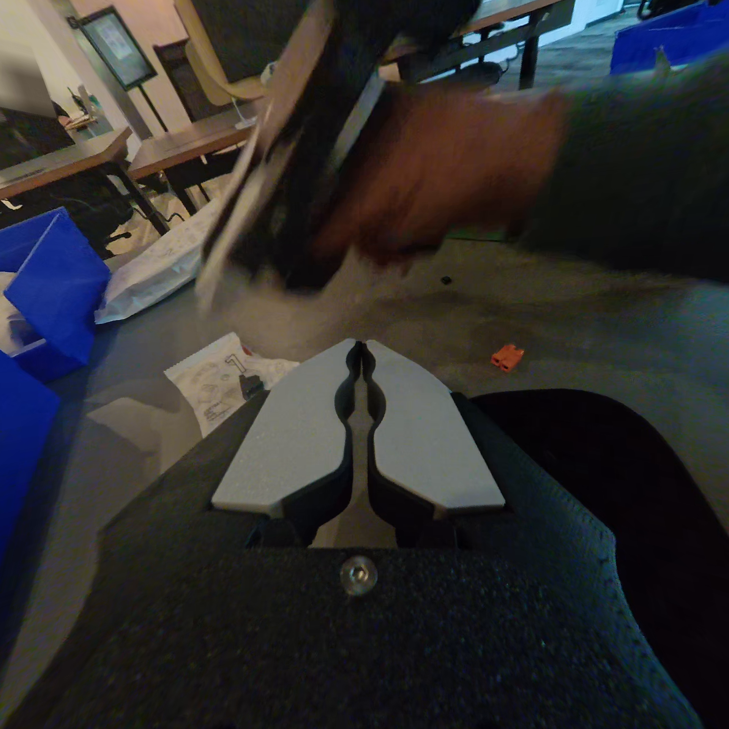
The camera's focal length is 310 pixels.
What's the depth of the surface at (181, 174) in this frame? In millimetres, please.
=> 1487 mm
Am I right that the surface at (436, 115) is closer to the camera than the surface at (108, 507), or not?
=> Yes
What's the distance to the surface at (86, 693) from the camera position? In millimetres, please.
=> 38 mm
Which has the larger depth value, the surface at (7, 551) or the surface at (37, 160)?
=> The surface at (37, 160)
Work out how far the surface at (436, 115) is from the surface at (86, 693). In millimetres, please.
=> 183 mm
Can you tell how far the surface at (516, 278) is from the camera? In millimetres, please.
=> 298 mm
